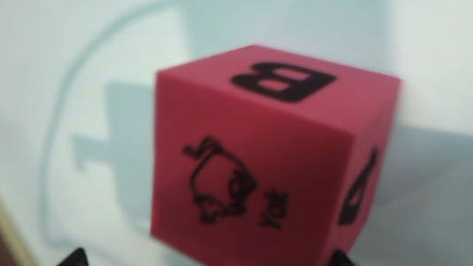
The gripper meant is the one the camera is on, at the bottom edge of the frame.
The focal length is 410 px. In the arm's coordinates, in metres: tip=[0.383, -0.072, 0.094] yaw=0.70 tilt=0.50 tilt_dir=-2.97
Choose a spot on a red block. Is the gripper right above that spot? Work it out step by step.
Red block: pixel (270, 139)
Going straight down, the gripper lands at: (222, 248)
Gap right in the picture ≈ 0.012 m
Gap up in the picture ≈ 0.032 m
Picture right, in the arm's axes = (cos(yaw), sin(yaw)) = (cos(0.70), sin(0.70)) = (0.765, 0.644)
Picture up, in the arm's axes = (-sin(yaw), cos(yaw)) = (-0.644, 0.765)
Move = gap right × picture right + gap up × picture up = 0.012 × (0.765, 0.644) + 0.032 × (-0.644, 0.765) = (-0.011, 0.032) m
New position = tip + move = (0.383, -0.072) + (-0.011, 0.032) = (0.372, -0.040) m
Distance to move = √((-0.011)² + 0.032²) = 0.034 m
Lined up (within 0.02 m)? 0.034 ≥ 0.02, so no
